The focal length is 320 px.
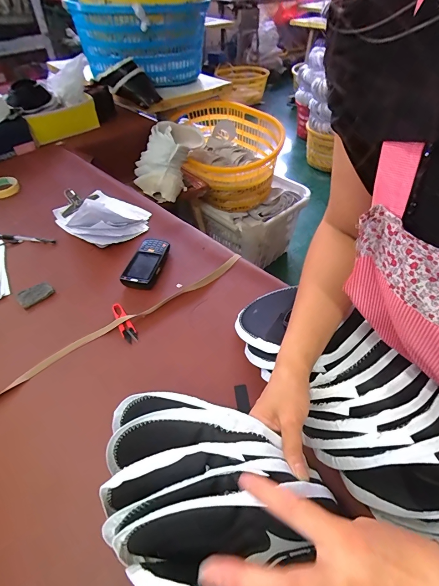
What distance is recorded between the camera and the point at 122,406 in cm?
42.0

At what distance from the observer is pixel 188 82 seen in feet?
4.555

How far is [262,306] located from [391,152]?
16.45 inches

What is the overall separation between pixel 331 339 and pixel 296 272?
126.6cm

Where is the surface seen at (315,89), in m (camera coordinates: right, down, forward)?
(0.586, -1.241, 1.944)

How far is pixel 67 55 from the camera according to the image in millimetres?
1978

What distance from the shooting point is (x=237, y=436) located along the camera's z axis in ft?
1.147

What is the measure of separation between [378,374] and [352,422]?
0.068 metres

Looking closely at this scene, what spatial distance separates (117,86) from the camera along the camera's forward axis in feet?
3.991

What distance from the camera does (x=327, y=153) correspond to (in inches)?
86.18

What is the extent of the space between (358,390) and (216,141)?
4.702 ft

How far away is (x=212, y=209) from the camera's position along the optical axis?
1.458 metres

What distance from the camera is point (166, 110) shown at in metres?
1.382

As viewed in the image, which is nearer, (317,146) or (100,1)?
(100,1)

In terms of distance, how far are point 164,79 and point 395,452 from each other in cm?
151.7

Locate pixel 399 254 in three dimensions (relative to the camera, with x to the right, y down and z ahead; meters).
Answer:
(0.141, -0.031, 0.250)

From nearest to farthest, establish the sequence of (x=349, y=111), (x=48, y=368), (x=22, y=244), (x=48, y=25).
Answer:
(x=349, y=111)
(x=48, y=368)
(x=22, y=244)
(x=48, y=25)

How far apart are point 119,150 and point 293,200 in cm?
77.3

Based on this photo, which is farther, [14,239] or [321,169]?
[321,169]

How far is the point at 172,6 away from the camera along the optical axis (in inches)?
46.27

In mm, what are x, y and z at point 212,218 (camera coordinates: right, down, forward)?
(-33, -342, 1475)

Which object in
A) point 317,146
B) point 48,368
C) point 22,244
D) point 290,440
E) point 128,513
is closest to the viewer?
point 128,513

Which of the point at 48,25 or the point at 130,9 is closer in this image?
the point at 130,9
